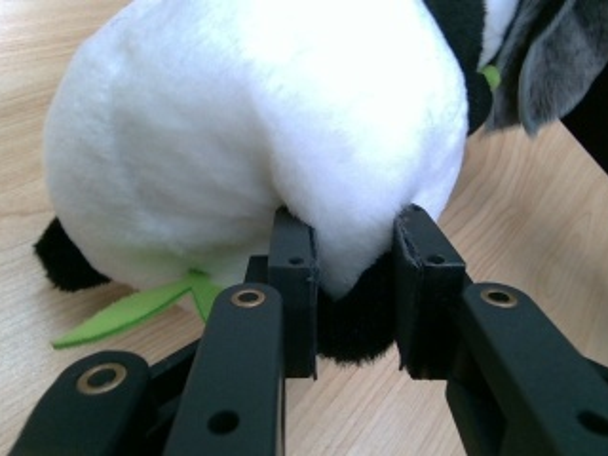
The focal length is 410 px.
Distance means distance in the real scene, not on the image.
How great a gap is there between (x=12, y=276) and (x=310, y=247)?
0.13 m

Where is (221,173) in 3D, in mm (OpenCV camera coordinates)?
(-21, -14, 107)

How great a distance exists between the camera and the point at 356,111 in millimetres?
102

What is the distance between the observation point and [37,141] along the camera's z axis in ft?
0.60

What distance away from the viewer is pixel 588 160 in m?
0.46

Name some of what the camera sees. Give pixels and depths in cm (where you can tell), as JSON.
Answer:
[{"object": "panda", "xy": [265, 122], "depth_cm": 10.2}, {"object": "green felt leaf", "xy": [132, 308]}]

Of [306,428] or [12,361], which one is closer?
[12,361]

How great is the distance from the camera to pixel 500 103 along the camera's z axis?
0.23 m

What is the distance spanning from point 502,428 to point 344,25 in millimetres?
92

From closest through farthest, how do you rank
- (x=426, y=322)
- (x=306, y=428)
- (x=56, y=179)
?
(x=426, y=322) → (x=56, y=179) → (x=306, y=428)

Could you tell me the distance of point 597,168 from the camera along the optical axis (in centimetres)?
46.3

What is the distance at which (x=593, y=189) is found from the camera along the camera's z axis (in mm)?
434

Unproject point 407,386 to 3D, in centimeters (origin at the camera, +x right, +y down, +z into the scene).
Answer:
(5.5, 8.4, 21.6)

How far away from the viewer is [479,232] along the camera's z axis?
1.001ft

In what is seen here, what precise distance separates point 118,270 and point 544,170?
15.87 inches

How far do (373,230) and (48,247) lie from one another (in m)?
0.12

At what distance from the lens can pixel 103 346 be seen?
0.522 feet

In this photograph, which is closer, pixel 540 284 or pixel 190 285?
pixel 190 285
